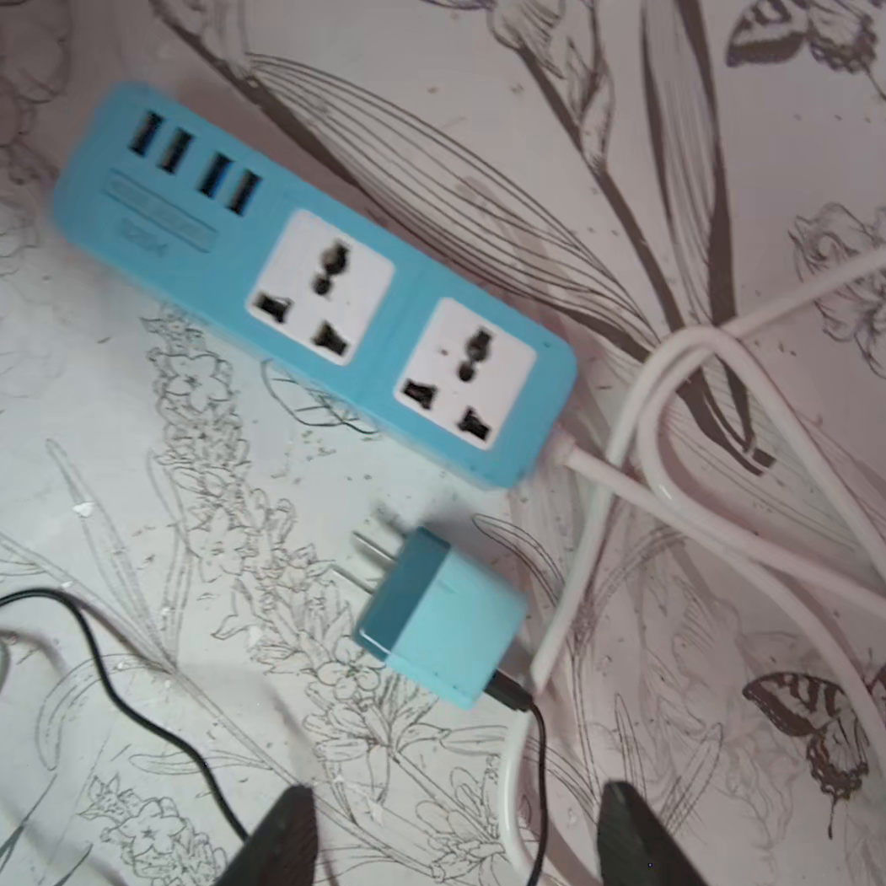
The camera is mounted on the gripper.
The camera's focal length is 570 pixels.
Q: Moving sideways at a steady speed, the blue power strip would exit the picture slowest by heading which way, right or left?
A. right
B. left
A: A. right
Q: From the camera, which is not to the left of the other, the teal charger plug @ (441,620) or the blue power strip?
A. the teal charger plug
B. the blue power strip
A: A. the teal charger plug
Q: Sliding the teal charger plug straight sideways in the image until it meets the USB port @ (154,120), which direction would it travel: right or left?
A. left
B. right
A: A. left
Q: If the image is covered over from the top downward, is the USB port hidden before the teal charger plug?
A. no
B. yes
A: B. yes
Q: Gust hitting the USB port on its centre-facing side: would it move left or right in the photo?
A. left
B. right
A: A. left
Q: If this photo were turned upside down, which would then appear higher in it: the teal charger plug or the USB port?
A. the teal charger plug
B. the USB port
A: A. the teal charger plug
